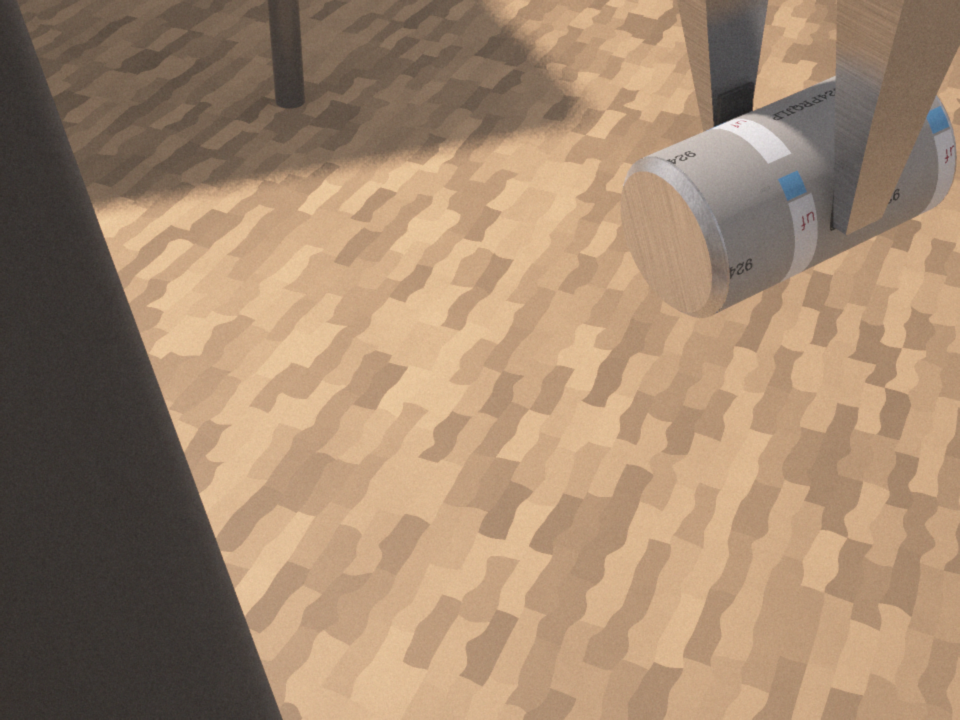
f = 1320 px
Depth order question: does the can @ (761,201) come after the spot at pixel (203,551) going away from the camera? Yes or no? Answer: yes
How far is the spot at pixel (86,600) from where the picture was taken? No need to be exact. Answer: 203 millimetres
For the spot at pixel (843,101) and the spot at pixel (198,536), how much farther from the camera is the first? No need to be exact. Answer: 223 millimetres
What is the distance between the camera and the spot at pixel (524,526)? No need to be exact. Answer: 819 millimetres
